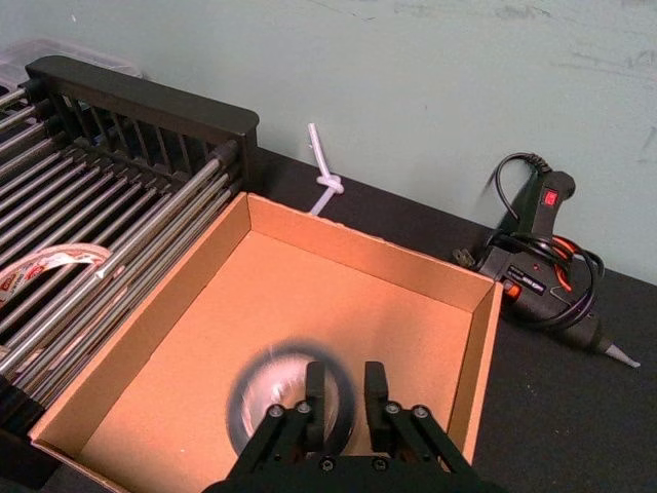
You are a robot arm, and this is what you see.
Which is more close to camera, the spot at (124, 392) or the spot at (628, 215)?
the spot at (124, 392)
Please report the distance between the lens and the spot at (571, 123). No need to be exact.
0.28 m
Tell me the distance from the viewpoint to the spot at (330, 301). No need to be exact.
0.30 m
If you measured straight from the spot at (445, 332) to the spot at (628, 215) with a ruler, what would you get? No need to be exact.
0.17 m
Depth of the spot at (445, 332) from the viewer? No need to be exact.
0.29 m
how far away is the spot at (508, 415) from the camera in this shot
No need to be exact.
0.25 m
